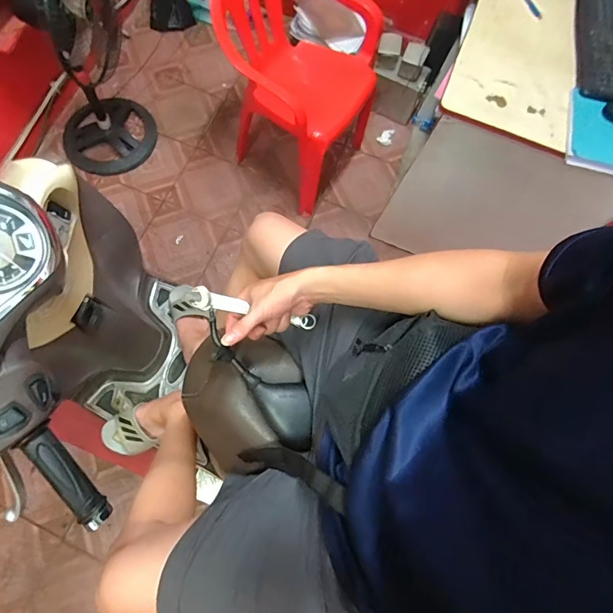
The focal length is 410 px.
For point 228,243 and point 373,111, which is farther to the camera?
point 373,111

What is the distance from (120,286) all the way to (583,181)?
1.19m

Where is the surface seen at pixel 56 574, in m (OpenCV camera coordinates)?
(-0.769, 0.813, 1.282)

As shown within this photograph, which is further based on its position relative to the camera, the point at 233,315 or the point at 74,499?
the point at 233,315

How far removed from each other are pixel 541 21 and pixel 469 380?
1.22 metres

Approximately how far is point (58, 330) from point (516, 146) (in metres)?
1.11

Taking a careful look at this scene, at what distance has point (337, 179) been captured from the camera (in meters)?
1.74

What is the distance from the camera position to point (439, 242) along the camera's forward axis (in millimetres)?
1490

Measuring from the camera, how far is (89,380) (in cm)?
103.2

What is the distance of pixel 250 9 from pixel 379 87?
0.67 meters

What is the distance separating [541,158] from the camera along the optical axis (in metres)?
1.05

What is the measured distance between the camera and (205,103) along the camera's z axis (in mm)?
1816

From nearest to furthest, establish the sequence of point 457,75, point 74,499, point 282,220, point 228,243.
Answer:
point 74,499 < point 282,220 < point 457,75 < point 228,243

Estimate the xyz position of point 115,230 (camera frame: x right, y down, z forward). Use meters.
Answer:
(-0.431, -0.171, 0.882)

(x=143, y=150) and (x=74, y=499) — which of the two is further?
(x=143, y=150)

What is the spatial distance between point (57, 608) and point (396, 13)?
8.663 feet

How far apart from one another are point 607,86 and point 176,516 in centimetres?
132.6

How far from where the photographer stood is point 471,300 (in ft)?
1.54

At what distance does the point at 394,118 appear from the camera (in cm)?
187.5

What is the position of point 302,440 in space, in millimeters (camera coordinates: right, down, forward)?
(-9, 189, 621)

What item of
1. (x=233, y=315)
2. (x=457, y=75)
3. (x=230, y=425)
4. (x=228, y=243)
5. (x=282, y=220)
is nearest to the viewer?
(x=233, y=315)

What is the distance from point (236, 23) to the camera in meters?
1.25

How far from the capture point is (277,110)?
52.22 inches
